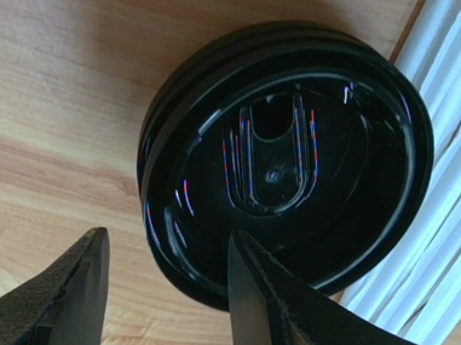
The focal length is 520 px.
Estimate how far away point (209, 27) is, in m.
0.166
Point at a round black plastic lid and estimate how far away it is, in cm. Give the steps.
Location: (287, 142)
Edge pixels: (139, 182), (431, 138)
Size in pixels = sqrt((431 - 139)^2 + (182 - 138)^2) = 295 px
Physical size ≈ 8.7 cm
Depth = focal length * physical size / size in pixels = 520 * 8.7 / 295 = 15.3 cm
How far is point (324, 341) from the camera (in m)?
0.073
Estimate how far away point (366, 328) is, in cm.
8.2
